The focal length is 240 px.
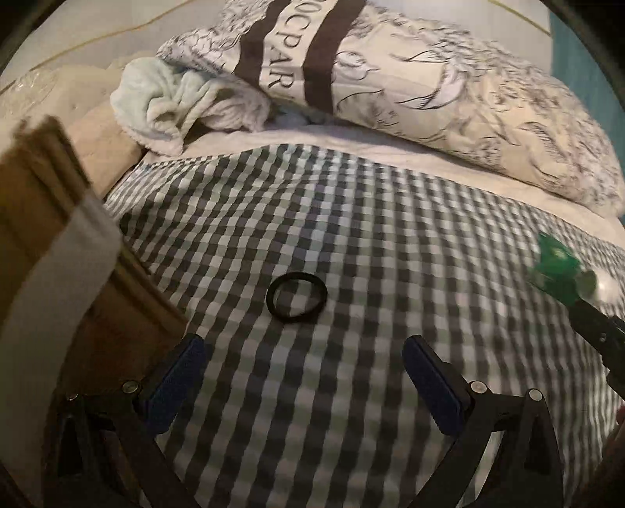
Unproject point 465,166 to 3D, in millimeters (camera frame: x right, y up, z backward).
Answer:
(228, 143, -260)

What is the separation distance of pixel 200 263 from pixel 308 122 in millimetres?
334

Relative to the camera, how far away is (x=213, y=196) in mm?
222

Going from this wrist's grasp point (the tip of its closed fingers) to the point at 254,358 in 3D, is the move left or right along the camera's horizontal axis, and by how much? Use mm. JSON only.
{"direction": "left", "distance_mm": 28}

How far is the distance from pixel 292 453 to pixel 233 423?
3.5cm

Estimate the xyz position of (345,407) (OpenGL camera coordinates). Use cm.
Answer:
(2.2, -7.1, -10.7)

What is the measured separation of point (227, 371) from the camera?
0.408 ft

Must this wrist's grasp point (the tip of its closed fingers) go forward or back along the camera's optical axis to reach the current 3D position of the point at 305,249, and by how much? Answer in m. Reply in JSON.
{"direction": "forward", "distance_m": 0.048}

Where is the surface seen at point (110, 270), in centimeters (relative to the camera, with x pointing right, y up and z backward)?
(-7.7, -0.1, -7.3)

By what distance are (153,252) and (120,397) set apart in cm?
16.6

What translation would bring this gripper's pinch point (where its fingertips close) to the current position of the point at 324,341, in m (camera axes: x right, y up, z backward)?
(0.012, -0.007, -0.003)

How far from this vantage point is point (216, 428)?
10.3cm

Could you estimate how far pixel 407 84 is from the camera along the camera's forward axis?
0.647 ft

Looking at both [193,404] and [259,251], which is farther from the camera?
[259,251]

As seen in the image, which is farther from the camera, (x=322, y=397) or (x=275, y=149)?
(x=275, y=149)

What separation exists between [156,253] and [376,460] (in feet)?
0.738

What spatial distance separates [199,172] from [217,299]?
4.69 inches

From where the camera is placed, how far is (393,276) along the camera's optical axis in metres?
0.157

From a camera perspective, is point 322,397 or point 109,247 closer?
point 109,247

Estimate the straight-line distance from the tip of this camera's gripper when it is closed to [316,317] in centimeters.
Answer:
1.6

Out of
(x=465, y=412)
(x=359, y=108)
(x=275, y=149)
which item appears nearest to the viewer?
(x=465, y=412)

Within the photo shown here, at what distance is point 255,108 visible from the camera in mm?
331

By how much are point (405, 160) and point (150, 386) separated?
1.075ft

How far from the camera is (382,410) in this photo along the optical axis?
0.104 meters

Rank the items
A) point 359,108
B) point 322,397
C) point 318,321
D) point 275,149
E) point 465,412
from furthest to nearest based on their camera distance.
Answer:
point 359,108 → point 275,149 → point 318,321 → point 322,397 → point 465,412

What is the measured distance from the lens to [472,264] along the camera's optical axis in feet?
0.511

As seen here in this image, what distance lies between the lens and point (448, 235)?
0.176 m
